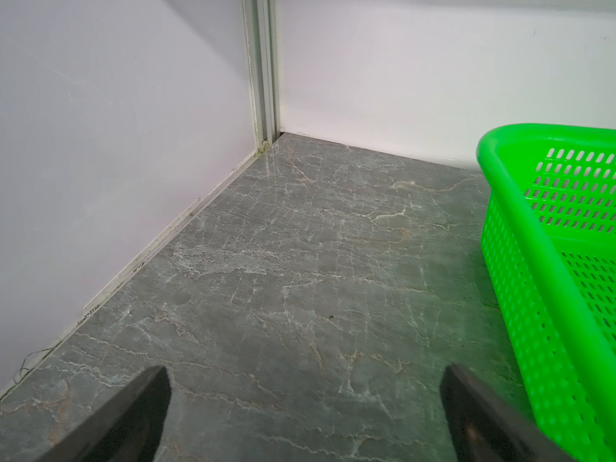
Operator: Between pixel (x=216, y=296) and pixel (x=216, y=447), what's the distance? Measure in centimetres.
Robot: 10
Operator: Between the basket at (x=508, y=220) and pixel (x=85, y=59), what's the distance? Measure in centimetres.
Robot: 33
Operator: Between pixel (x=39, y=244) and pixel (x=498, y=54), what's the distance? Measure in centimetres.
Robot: 50
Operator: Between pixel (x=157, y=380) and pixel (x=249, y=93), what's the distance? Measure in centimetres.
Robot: 41
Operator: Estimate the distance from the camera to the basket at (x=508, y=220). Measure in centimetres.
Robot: 17
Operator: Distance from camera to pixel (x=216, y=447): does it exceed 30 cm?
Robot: no
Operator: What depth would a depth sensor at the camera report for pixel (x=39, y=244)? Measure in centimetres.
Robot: 22
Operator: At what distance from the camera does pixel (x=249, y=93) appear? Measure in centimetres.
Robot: 42
